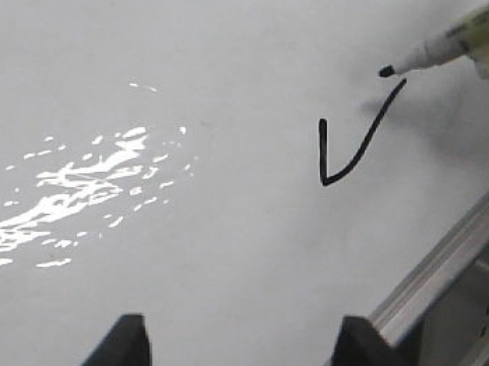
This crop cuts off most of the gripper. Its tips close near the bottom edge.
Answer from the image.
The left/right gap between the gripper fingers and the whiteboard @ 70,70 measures 64 millimeters left.
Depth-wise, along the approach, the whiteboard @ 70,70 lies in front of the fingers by 170 millimeters.
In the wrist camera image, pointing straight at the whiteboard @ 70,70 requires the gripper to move up.
